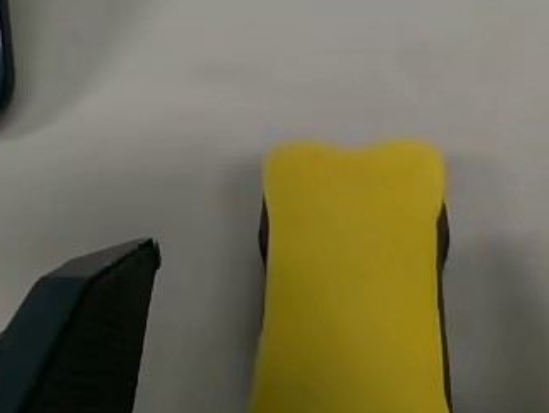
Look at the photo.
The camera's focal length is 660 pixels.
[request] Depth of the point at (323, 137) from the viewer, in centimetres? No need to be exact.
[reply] 13
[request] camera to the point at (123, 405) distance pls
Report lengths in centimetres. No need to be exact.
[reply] 9
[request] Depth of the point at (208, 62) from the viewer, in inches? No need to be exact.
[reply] 5
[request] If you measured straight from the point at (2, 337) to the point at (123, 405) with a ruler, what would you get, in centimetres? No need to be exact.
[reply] 2
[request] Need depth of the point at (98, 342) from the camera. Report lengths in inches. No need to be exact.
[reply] 3
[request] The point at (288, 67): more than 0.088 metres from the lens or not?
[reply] Yes.
